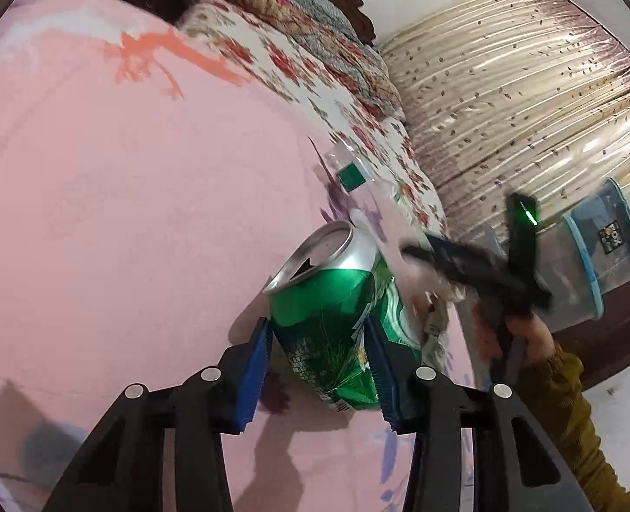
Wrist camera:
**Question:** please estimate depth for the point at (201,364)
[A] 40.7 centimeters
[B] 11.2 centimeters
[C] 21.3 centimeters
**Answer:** B

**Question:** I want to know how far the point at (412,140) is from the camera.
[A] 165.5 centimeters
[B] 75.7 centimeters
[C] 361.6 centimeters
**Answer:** A

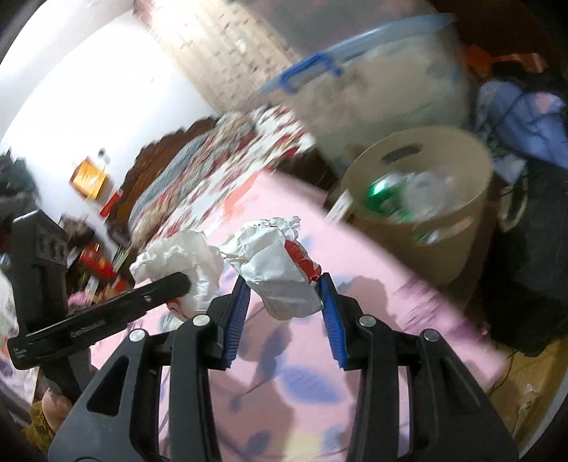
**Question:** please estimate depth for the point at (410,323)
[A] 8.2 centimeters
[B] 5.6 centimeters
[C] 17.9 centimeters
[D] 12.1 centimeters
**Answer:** D

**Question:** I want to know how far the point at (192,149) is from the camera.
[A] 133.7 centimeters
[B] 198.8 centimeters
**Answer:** B

